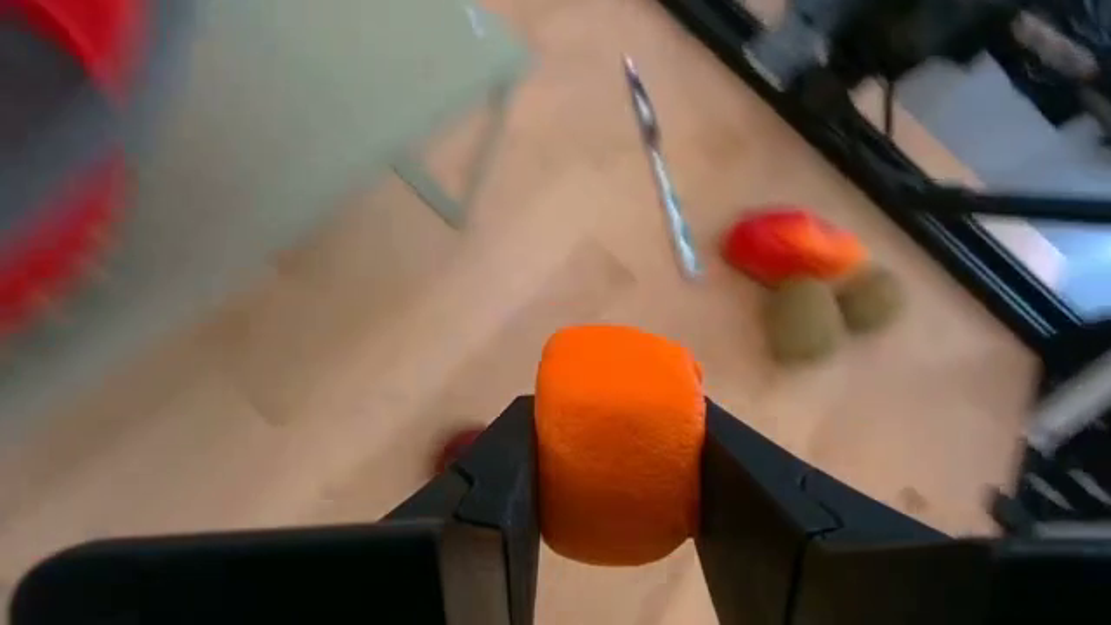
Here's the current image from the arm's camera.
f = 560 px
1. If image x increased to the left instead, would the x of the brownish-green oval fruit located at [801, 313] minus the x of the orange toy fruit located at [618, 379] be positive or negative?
Negative
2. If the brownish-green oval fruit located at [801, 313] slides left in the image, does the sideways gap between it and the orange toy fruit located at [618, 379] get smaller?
Yes
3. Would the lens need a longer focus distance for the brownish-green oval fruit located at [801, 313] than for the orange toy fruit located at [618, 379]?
Yes
